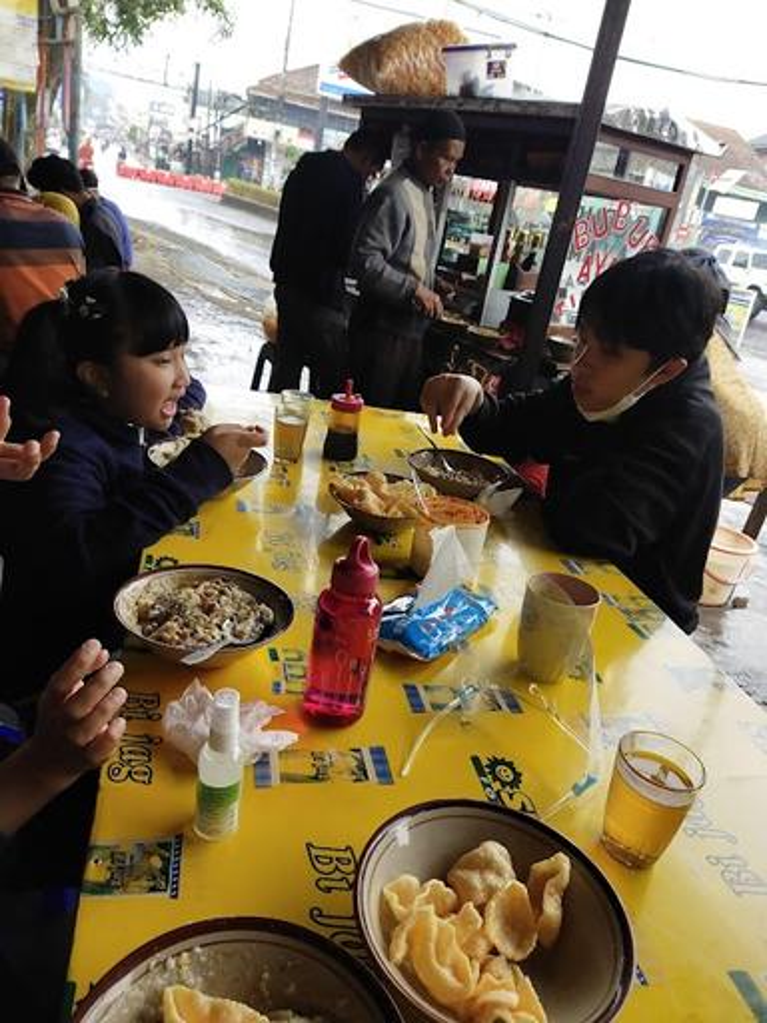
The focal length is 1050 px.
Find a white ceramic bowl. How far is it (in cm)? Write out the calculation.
Pixel: (196, 576)
Endpoints: (114, 606), (292, 610)
Size in pixels = sqrt((292 - 114)**2 + (610 - 606)**2) = 178 px
Real size ~ 19.0 cm
Distance from the camera = focal length * real size / size in pixels = 1050 * 19.0 / 178 = 112.1 cm
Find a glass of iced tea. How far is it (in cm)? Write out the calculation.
Pixel: (648, 796)
Endpoints: (628, 866), (668, 736)
Size in pixels = sqrt((668 - 628)**2 + (866 - 736)**2) = 136 px
Real size ~ 11.5 cm
Distance from the camera = focal length * real size / size in pixels = 1050 * 11.5 / 136 = 88.8 cm
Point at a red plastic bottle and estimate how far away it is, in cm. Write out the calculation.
Pixel: (344, 640)
Endpoints: (328, 724), (362, 536)
Size in pixels = sqrt((362 - 328)**2 + (724 - 536)**2) = 191 px
Real size ~ 17.5 cm
Distance from the camera = focal length * real size / size in pixels = 1050 * 17.5 / 191 = 96.2 cm
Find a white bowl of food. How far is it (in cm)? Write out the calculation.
Pixel: (202, 612)
Endpoints: (114, 608), (292, 614)
Size in pixels = sqrt((292 - 114)**2 + (614 - 608)**2) = 178 px
Real size ~ 18.3 cm
Distance from the camera = focal length * real size / size in pixels = 1050 * 18.3 / 178 = 107.9 cm
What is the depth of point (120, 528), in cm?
121.3
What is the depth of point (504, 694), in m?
1.081
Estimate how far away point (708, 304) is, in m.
1.384
